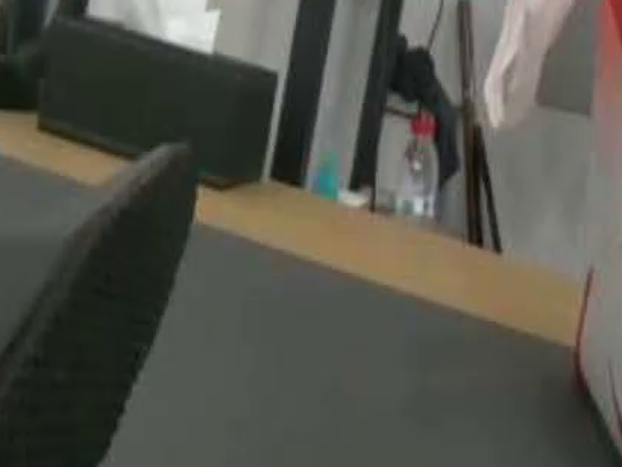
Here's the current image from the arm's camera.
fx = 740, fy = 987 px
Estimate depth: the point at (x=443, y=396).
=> 0.464 m
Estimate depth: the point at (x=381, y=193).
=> 1.473 m
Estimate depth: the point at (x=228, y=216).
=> 0.726 m
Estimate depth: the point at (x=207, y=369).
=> 0.415 m
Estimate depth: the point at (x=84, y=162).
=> 0.750 m
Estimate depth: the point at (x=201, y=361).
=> 0.421 m
